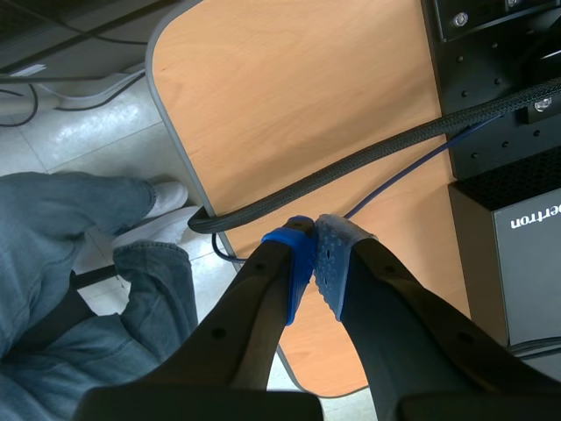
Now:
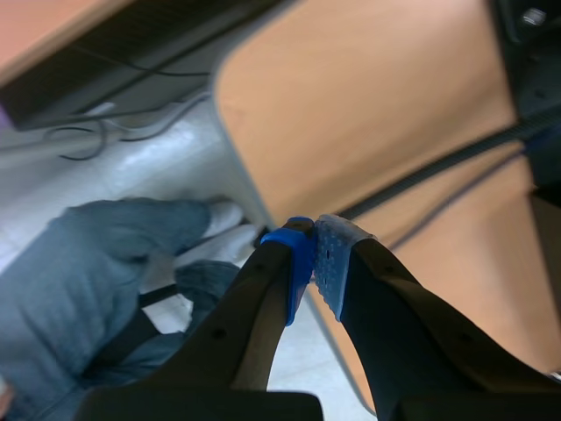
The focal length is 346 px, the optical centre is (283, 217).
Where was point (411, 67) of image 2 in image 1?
[350, 55]
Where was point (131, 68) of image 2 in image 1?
[63, 28]
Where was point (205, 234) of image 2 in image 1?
[148, 214]
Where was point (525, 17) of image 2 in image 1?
[454, 19]
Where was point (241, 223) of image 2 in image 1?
[185, 204]
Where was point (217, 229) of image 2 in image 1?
[161, 209]
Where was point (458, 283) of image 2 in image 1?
hidden
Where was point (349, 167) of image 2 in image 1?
[286, 150]
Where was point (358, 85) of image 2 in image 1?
[298, 68]
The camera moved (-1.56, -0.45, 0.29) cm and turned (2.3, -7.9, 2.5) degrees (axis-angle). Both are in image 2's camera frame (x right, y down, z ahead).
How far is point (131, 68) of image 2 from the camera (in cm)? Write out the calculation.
Match in image 1: (63, 28)
Lens distortion: small
Without the rotation = (63, 28) rotated by (-2.3, 7.9, -2.5) degrees = (122, 66)
Parallax in x = 122 − 131 = -9 px, too small to triangulate
Estimated depth ≈ 50.1 cm
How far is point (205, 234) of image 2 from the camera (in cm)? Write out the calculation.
Match in image 1: (148, 214)
Lens distortion: small
Without the rotation = (148, 214) rotated by (-2.3, 7.9, -2.5) degrees = (201, 232)
Parallax in x = 201 − 205 = -4 px, too small to triangulate
Estimated depth ≈ 103.8 cm
